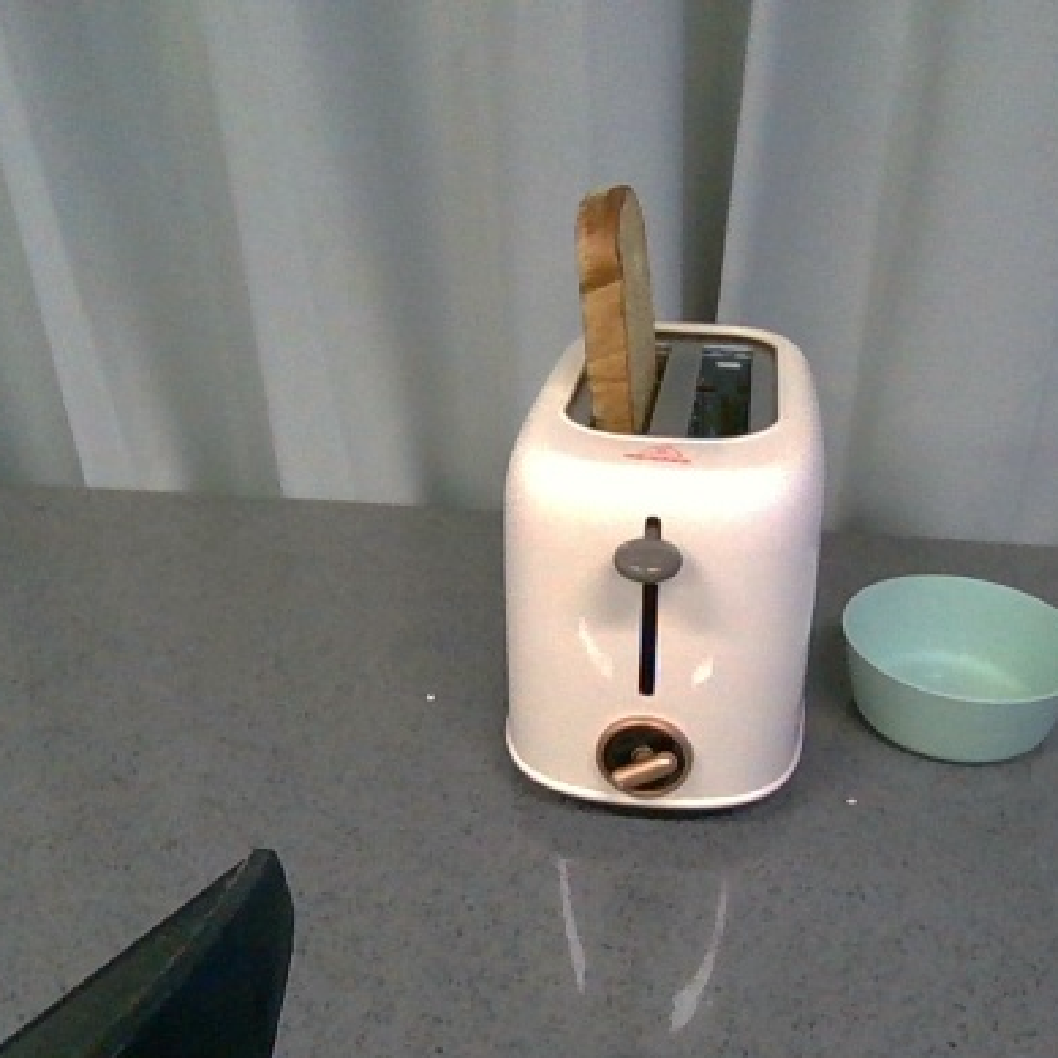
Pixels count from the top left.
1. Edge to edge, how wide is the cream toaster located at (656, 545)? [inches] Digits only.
4.7
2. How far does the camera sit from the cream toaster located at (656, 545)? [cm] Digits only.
38.3
